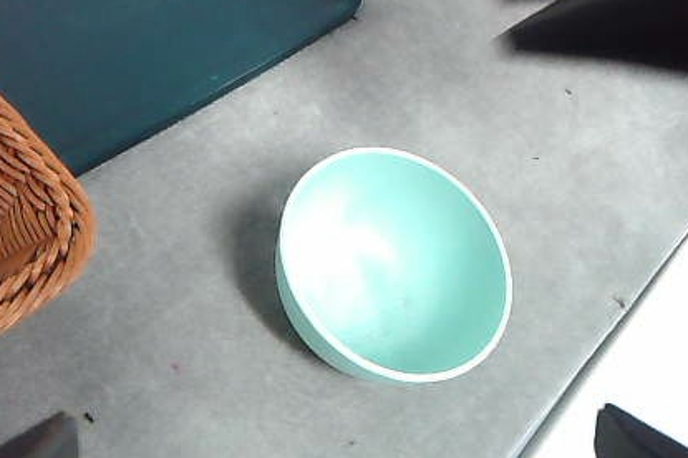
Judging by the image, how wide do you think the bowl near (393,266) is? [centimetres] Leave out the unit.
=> 11.9
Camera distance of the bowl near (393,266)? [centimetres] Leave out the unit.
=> 42.2
